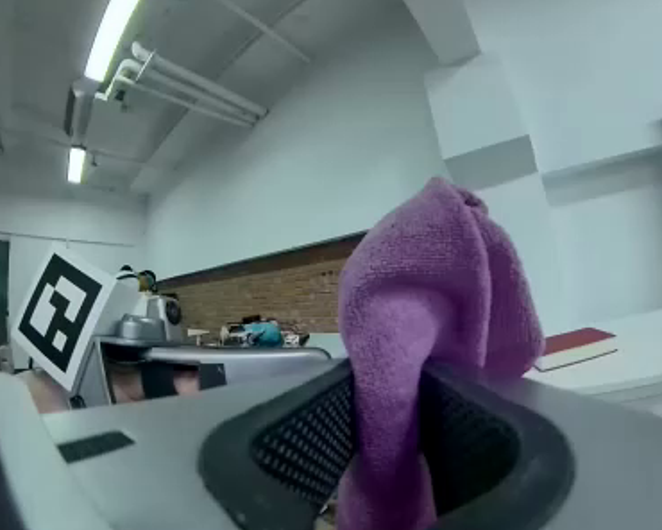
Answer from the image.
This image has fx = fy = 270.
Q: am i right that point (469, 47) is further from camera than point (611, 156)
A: Yes
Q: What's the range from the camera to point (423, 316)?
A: Around 9.3 cm.
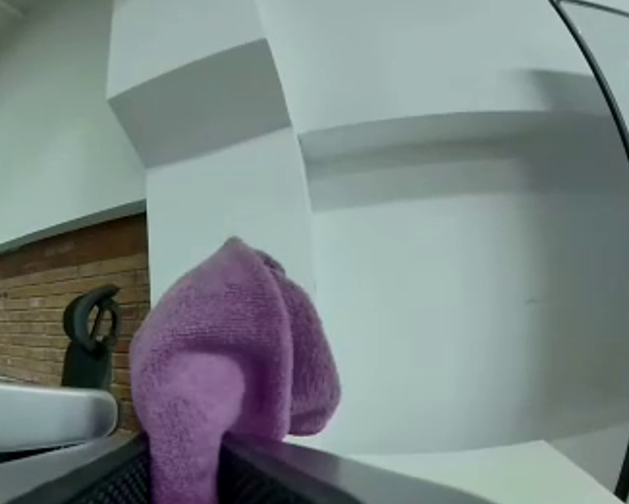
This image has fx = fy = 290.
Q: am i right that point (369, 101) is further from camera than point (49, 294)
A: No
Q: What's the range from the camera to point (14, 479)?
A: Around 3.2 cm.
